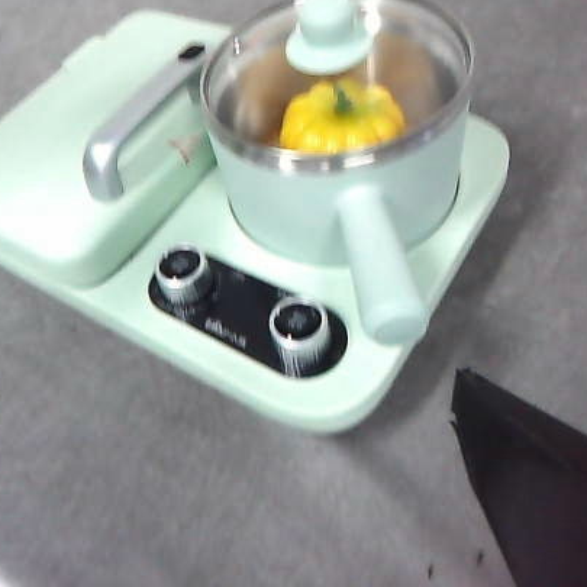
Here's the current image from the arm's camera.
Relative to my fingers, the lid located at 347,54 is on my right.
